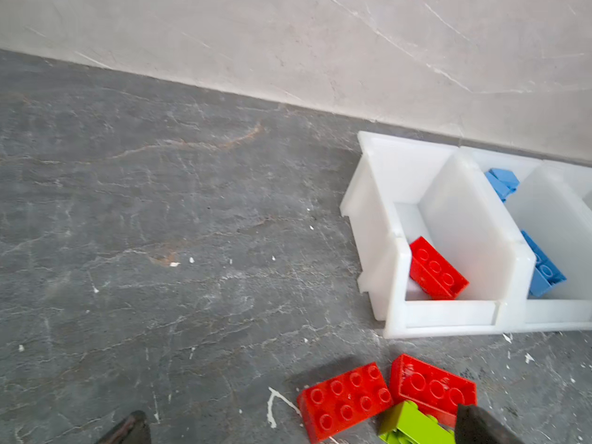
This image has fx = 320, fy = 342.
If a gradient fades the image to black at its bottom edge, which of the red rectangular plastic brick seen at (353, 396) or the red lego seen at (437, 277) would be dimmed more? the red rectangular plastic brick
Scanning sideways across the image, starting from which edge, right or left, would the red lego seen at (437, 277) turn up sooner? right
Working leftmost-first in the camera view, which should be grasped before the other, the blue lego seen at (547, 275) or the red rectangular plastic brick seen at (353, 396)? the red rectangular plastic brick
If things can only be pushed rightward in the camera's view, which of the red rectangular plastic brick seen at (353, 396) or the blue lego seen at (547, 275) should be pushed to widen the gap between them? the blue lego
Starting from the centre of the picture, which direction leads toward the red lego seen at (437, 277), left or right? right
